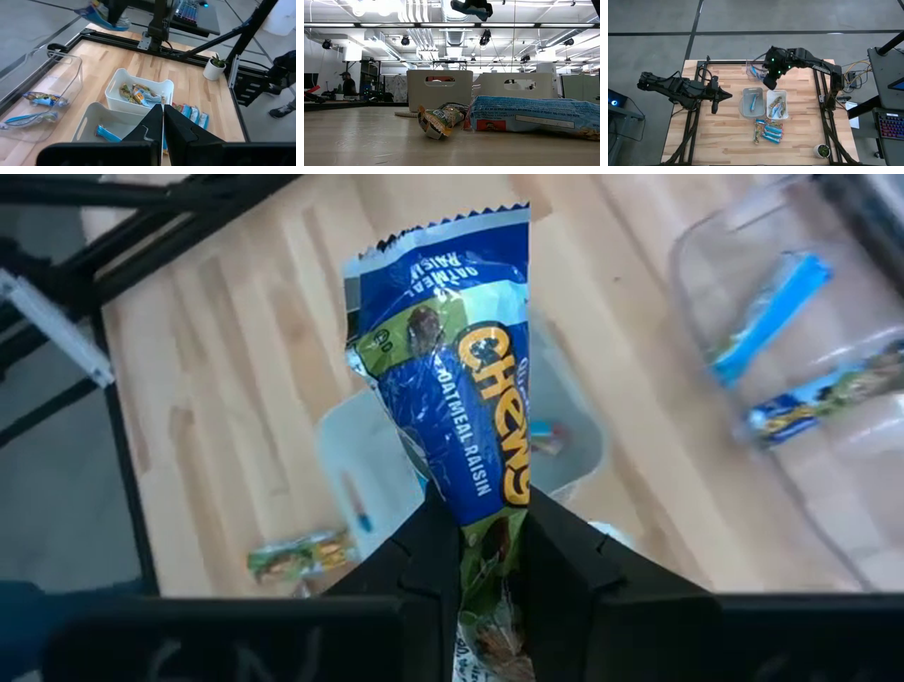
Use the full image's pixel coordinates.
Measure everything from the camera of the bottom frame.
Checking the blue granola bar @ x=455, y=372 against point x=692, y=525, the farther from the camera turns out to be point x=692, y=525.
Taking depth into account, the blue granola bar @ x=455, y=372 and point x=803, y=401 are 35 cm apart.
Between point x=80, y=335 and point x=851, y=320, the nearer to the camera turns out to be point x=851, y=320.
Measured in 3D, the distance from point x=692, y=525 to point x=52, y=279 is 72 cm.
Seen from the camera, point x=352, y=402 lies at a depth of 37 cm.
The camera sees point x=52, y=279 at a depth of 53 cm.
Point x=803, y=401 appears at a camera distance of 32 cm.
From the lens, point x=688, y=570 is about 35 cm away.
